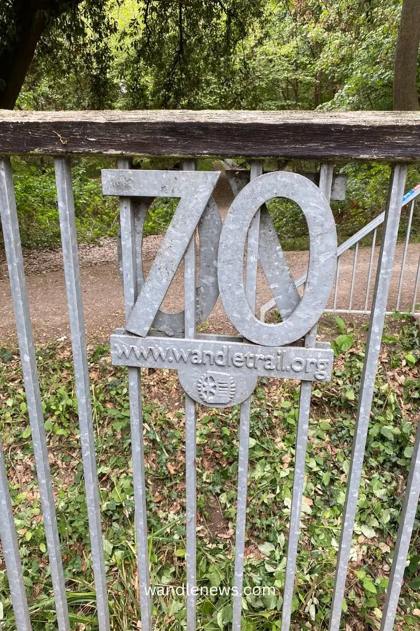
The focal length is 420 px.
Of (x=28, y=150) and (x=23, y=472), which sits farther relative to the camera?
(x=23, y=472)

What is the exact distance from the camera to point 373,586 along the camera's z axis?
106 inches

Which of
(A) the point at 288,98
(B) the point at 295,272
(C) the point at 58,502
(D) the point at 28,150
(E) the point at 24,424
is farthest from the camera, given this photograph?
(A) the point at 288,98

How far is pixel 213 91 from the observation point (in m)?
10.0

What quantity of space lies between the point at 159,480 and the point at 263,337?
2.64 metres

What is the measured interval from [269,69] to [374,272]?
8020 millimetres

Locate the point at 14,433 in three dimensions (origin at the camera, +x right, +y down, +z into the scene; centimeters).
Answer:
(-174, 105, 376)

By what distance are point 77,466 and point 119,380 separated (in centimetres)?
89

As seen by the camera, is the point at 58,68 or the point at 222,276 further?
the point at 58,68

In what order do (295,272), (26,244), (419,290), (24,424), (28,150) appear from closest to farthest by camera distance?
1. (28,150)
2. (24,424)
3. (419,290)
4. (295,272)
5. (26,244)

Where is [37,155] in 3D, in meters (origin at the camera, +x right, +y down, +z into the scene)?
(-0.50, -0.46, 1.22)

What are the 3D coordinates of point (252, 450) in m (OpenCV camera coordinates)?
(0.37, 1.16, 3.61)

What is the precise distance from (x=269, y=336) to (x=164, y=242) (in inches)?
16.8

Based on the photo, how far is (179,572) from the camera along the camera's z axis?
2.89m

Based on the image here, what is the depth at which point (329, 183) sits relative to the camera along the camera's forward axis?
3.89 feet

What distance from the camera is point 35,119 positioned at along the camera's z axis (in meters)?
1.17

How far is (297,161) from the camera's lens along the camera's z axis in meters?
1.37

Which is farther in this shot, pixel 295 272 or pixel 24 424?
pixel 295 272

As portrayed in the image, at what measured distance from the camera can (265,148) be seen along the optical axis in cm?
112

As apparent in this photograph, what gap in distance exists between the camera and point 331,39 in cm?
962

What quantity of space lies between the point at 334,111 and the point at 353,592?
9.51 ft

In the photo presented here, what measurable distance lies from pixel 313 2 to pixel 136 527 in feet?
35.0

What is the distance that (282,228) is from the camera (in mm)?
10344
